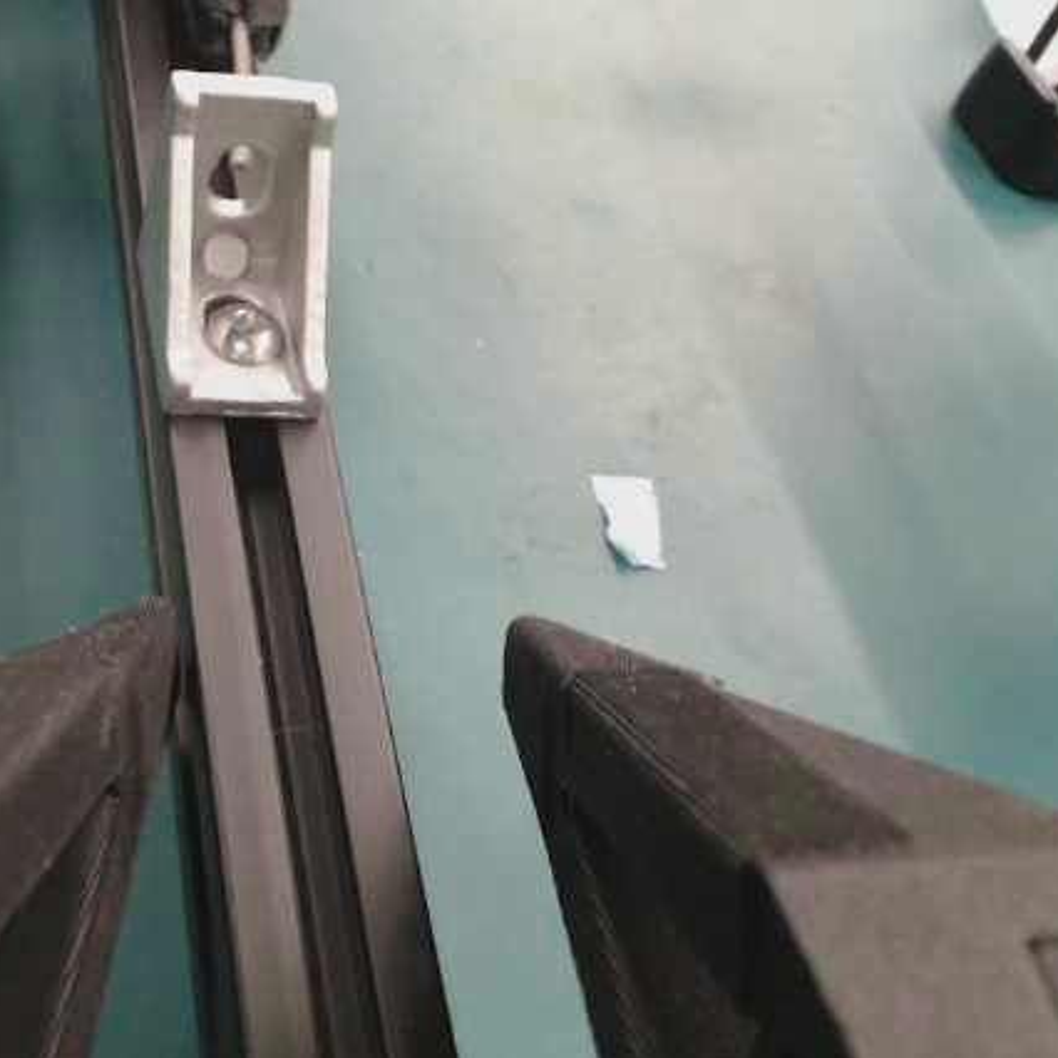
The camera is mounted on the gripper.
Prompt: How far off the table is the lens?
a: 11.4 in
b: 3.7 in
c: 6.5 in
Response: c

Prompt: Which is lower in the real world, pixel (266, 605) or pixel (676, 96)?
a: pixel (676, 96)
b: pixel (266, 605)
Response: a

